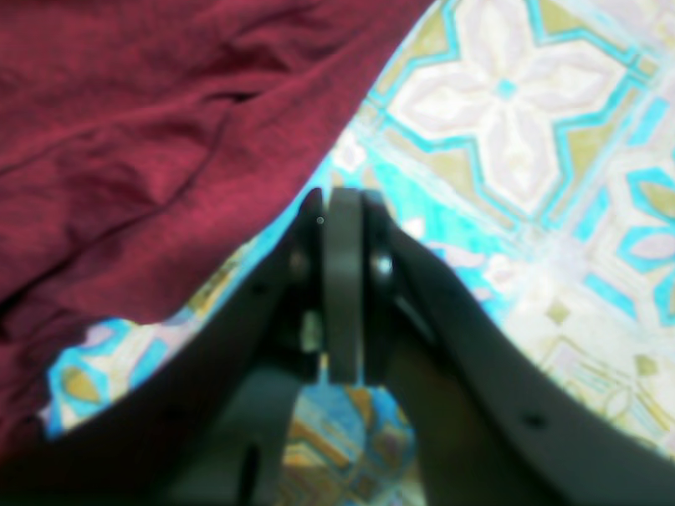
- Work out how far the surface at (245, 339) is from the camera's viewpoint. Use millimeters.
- Roughly 71 mm.
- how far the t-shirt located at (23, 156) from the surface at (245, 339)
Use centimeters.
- Roughly 14.5 cm.
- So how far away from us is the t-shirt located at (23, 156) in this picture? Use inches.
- Roughly 6.5 in.
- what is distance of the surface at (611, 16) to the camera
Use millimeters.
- Roughly 168 mm.
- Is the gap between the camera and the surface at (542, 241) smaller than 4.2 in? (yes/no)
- No.
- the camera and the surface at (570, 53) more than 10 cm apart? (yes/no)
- Yes.
